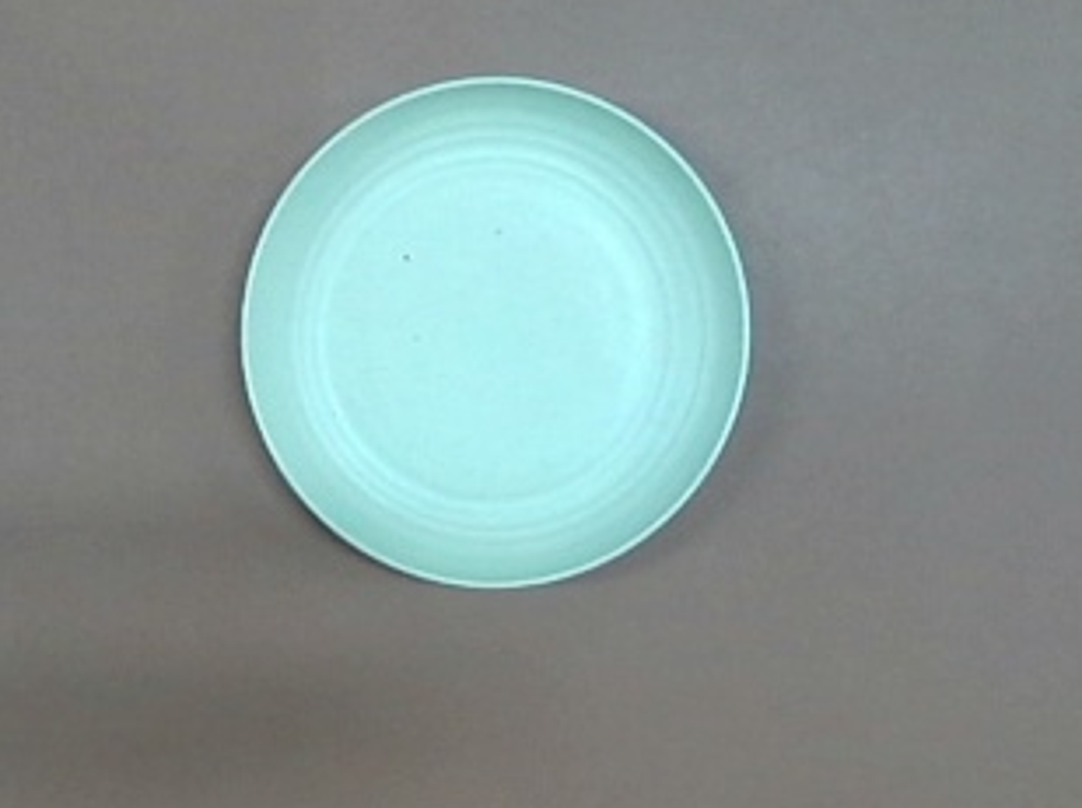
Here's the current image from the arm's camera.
Grasp planning: width of the pale green plate? Use a full sentence. Side to side, the width of the pale green plate is about 8.9 inches.
distance camera the pale green plate
Use a full sentence. From where the picture was taken, the pale green plate is about 24.4 inches away.
